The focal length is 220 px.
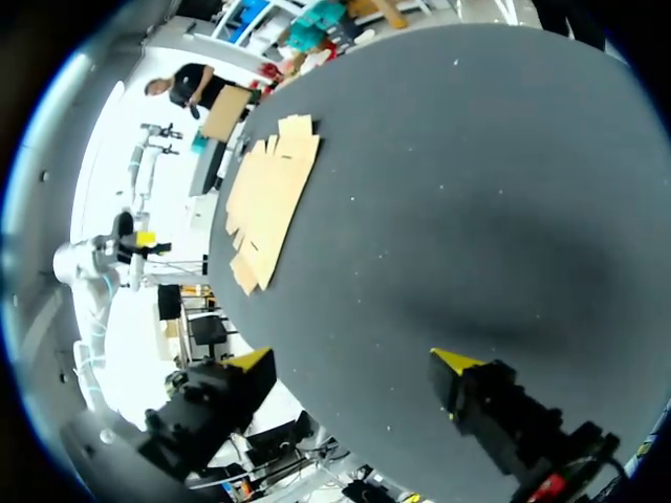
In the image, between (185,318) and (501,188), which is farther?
(185,318)

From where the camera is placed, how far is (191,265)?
1.682 meters

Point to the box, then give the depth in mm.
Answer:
(267, 194), 406 mm

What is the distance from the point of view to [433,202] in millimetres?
194

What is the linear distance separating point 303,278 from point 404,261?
15.9 centimetres

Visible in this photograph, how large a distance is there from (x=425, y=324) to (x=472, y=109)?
0.232 meters

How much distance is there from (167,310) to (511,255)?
2.329 metres

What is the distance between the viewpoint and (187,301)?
6.937 ft

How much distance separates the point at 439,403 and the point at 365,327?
0.386 feet

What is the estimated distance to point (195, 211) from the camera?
2177mm

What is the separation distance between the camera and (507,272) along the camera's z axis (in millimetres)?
148

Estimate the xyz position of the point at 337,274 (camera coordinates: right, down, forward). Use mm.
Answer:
(-17, 6, 270)

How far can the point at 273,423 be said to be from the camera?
1.841m

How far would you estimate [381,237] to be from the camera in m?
0.232

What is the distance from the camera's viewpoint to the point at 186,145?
190.7 centimetres

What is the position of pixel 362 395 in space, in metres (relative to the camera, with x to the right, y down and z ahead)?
(0.014, 0.153, 0.234)

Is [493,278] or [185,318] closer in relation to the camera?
[493,278]
